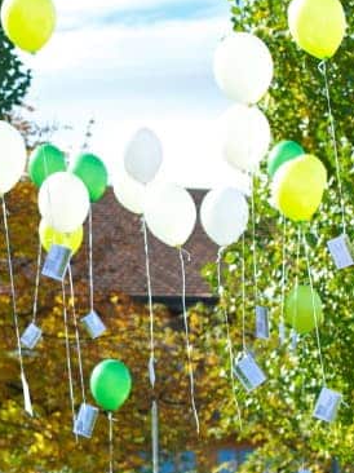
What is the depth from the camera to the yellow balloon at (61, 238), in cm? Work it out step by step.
Edge pixels: (38, 235), (83, 239)
Physical span across the view ≈ 34.1 cm
Apparent span = sqrt((83 - 38)^2 + (239 - 235)^2) = 45 px
Focal length ≈ 1610 px
Distance from the camera = focal length * physical span / apparent span = 1610 * 34.1 / 45 = 1220.0 cm
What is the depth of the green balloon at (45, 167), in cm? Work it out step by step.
Edge pixels: (28, 177), (64, 153)
Physical span across the view ≈ 32.6 cm
Apparent span = sqrt((64 - 28)^2 + (177 - 153)^2) = 43 px
Distance from the camera = focal length * physical span / apparent span = 1610 * 32.6 / 43 = 1220.6 cm
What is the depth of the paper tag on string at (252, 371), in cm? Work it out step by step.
Edge pixels: (238, 355), (259, 387)
Physical span across the view ≈ 24.0 cm
Apparent span = sqrt((259 - 238)^2 + (387 - 355)^2) = 38 px
Distance from the camera = focal length * physical span / apparent span = 1610 * 24.0 / 38 = 1016.8 cm
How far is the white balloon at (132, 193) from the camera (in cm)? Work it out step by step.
Edge pixels: (112, 182), (145, 204)
Physical span across the view ≈ 30.9 cm
Apparent span = sqrt((145 - 112)^2 + (204 - 182)^2) = 40 px
Distance from the camera = focal length * physical span / apparent span = 1610 * 30.9 / 40 = 1243.7 cm
